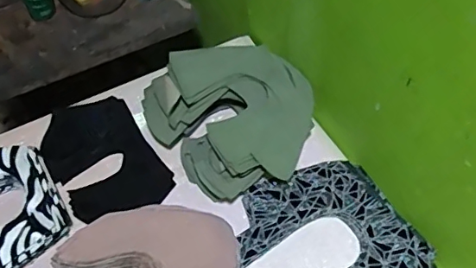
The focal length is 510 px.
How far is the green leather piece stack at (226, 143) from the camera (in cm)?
63.1
